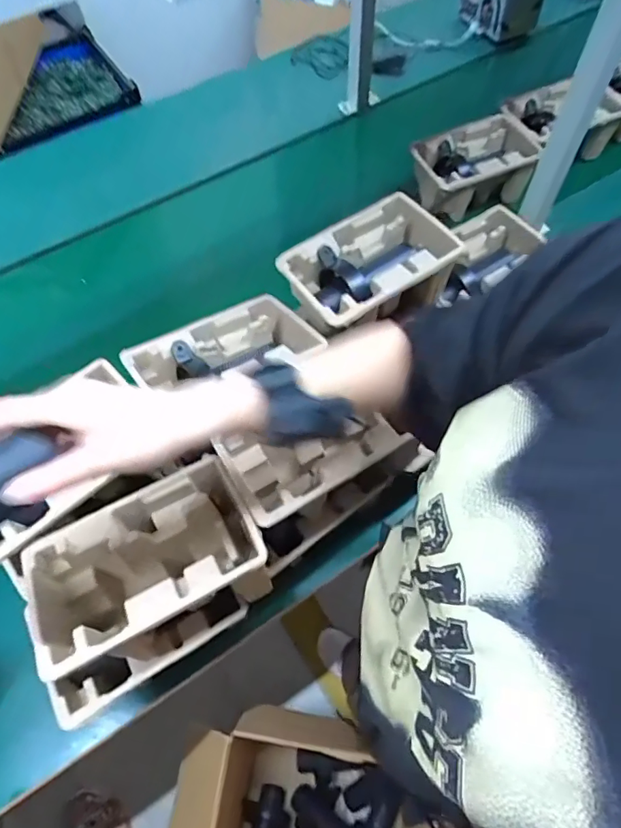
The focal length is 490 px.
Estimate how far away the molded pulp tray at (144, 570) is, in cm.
52.4
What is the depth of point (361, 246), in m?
0.662
